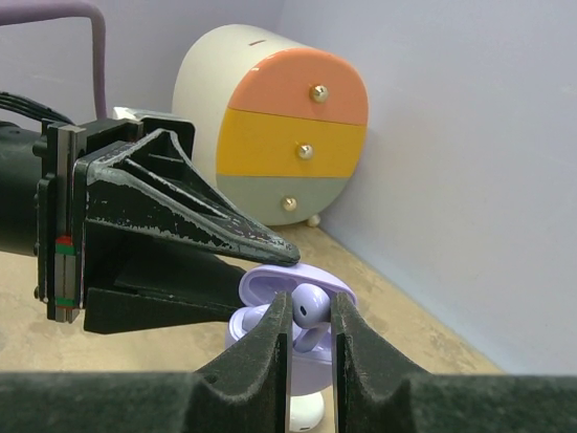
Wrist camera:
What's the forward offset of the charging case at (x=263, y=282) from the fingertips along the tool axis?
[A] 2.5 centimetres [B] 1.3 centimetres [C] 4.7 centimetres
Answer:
B
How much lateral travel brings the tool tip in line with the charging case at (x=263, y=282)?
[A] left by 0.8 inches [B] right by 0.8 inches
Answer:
A
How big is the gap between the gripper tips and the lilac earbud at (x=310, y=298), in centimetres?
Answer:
0.6 centimetres.
